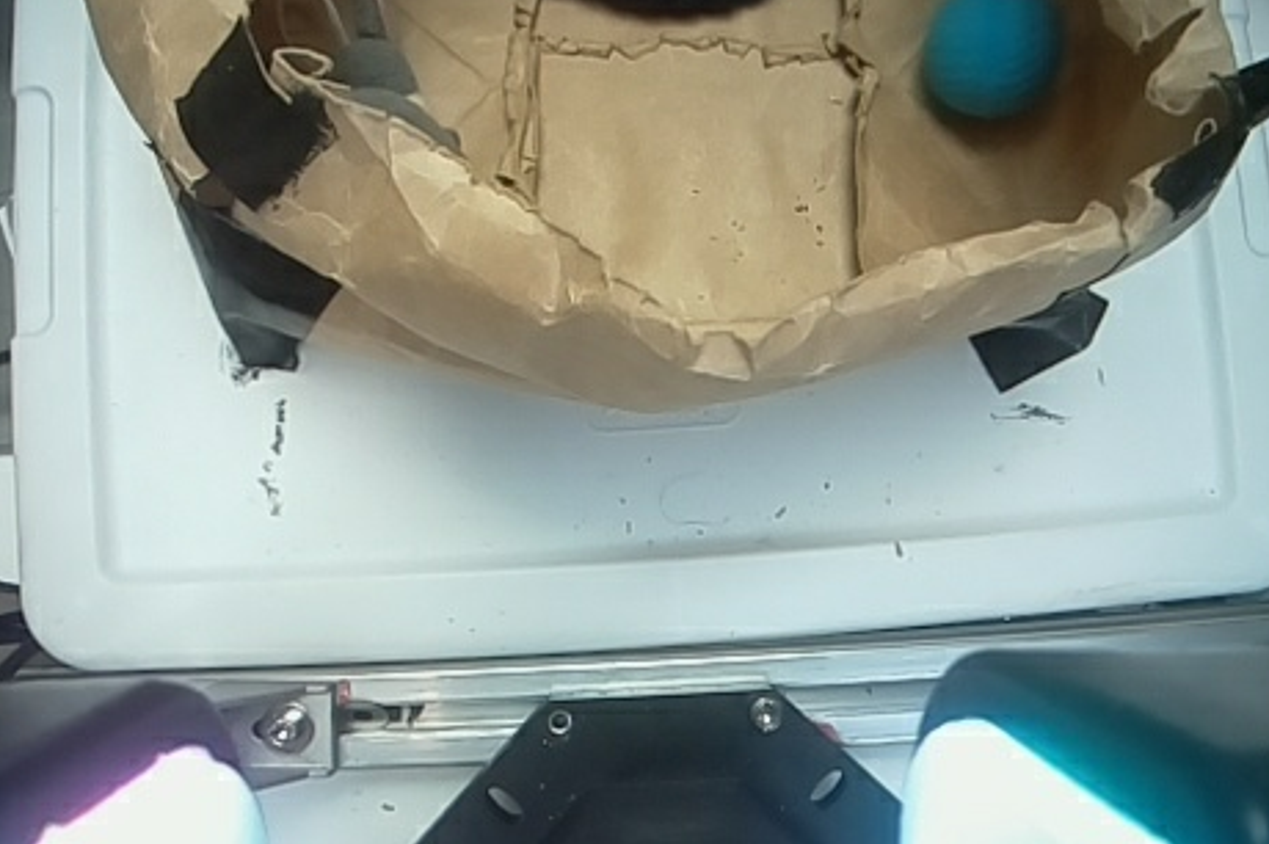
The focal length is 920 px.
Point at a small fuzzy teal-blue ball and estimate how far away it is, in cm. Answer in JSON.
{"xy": [994, 45], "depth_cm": 24.9}
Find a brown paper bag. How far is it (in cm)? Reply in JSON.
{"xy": [677, 213], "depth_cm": 28.7}
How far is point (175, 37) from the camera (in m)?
0.176
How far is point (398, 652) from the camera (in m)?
0.280
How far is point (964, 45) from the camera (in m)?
0.253
